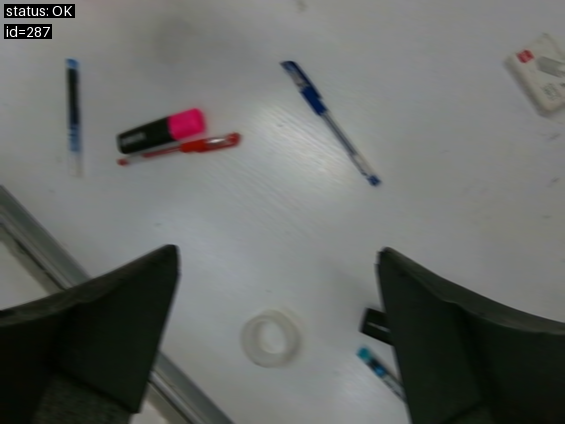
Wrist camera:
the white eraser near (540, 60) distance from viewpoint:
270 mm
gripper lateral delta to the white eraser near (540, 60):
right by 202 mm
